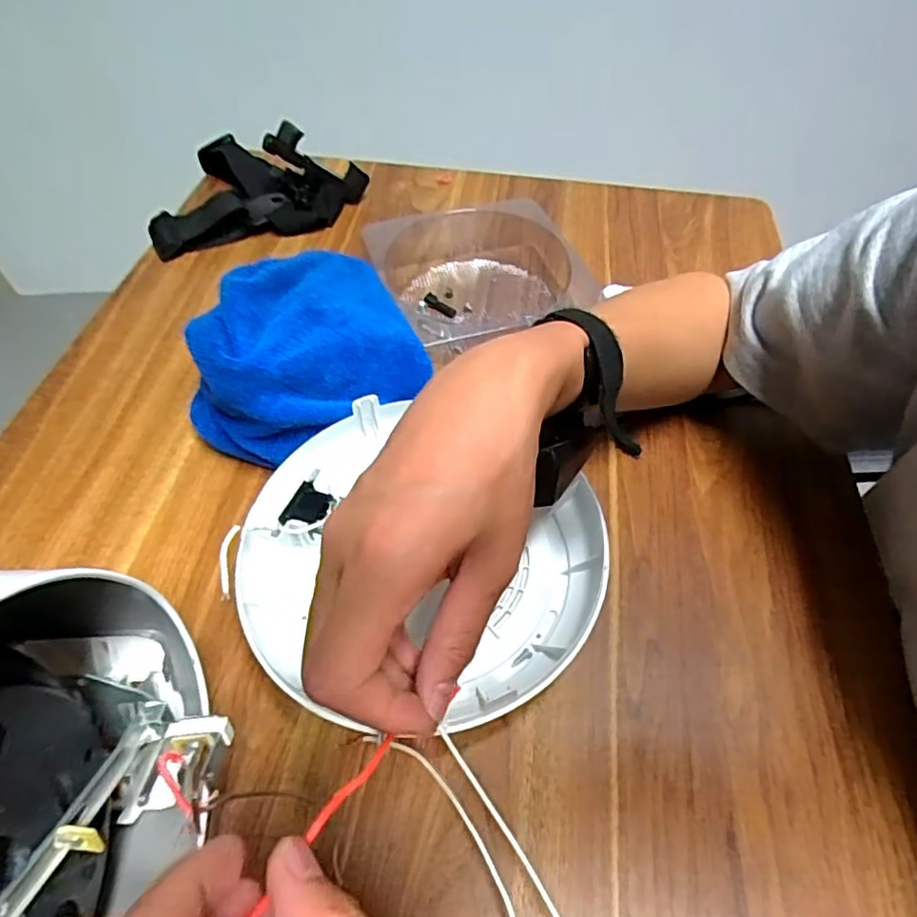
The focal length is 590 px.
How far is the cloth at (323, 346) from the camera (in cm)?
40.6
